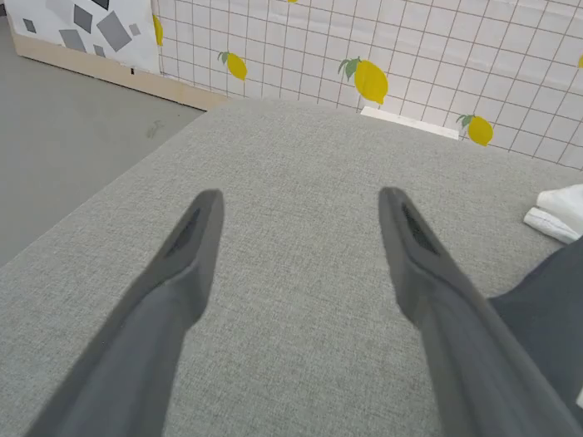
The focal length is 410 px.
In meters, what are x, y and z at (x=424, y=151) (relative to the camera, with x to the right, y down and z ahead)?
(0.130, -0.066, 0.398)

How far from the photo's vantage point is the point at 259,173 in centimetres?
34.4

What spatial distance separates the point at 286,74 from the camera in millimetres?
964

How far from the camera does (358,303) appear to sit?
0.246 meters

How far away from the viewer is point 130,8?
98.8 centimetres

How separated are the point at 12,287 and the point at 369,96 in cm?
83.4

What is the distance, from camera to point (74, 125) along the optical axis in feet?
3.336

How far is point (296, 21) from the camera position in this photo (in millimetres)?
876

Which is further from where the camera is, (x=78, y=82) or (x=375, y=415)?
(x=78, y=82)

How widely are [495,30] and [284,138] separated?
1.996 feet

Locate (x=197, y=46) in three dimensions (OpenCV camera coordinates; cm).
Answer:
(-24.1, -44.0, 99.7)

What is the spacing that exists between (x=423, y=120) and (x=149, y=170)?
737 millimetres

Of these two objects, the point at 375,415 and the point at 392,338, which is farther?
the point at 392,338

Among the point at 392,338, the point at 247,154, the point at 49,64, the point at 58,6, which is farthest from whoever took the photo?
the point at 49,64

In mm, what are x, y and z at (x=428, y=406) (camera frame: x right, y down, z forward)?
(65, 89, 203)

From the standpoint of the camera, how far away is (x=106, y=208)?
29.4cm

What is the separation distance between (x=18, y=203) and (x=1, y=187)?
2.87 inches

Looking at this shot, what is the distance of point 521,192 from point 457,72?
572 mm

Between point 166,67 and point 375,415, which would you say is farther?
point 166,67

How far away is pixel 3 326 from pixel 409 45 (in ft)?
2.761

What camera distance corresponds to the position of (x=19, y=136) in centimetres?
96.1

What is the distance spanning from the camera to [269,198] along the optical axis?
0.317 meters

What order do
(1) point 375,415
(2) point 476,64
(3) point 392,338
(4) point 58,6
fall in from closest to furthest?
(1) point 375,415
(3) point 392,338
(2) point 476,64
(4) point 58,6
